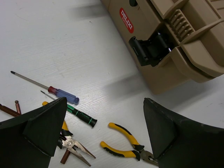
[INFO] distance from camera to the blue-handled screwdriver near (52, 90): 313 mm
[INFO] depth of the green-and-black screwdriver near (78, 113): 307 mm
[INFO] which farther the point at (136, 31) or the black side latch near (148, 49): the point at (136, 31)
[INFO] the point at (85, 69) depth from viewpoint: 361 mm
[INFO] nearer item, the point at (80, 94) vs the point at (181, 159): the point at (181, 159)
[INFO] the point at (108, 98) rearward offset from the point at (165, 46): 116 mm
